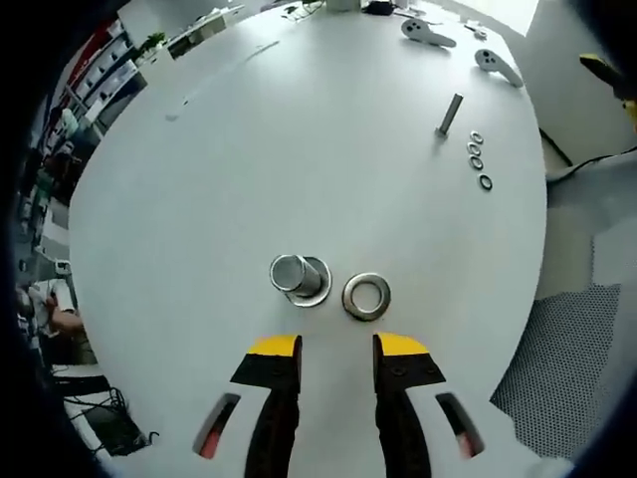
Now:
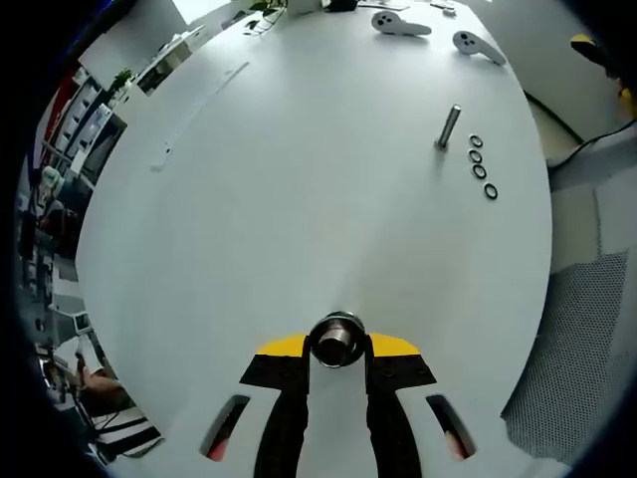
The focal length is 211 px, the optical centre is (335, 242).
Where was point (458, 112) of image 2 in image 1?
[460, 98]
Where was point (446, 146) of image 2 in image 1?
[446, 134]
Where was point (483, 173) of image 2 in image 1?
[480, 165]
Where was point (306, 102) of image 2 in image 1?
[324, 80]
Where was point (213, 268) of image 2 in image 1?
[199, 206]
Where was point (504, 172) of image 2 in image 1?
[501, 169]
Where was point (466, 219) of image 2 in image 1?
[458, 201]
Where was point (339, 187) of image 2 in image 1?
[338, 150]
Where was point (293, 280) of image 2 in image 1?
[272, 224]
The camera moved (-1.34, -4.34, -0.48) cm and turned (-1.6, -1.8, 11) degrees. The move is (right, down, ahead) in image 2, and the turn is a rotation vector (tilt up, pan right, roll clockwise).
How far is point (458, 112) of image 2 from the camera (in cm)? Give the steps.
In image 1: (460, 98)
Lens distortion: too large to triangulate
Depth ≈ 13.6 cm
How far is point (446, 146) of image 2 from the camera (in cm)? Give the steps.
In image 1: (446, 134)
Lens distortion: too large to triangulate
Depth ≈ 19.2 cm
